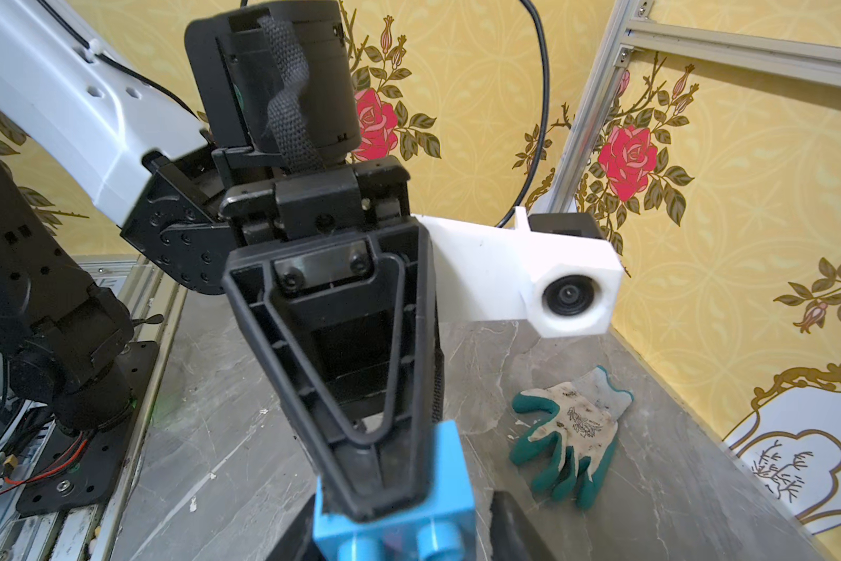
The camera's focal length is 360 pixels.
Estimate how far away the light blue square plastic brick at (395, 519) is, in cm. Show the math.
Actual size ~ 3.4 cm
Opposite edges: (314, 538), (474, 501)
Apparent size = sqrt((474 - 314)**2 + (538 - 501)**2) = 164 px
Distance from the camera = focal length * actual size / apparent size = 360 * 3.4 / 164 = 7.5 cm
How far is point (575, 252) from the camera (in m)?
0.14
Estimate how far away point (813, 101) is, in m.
0.40
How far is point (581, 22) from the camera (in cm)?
58.4
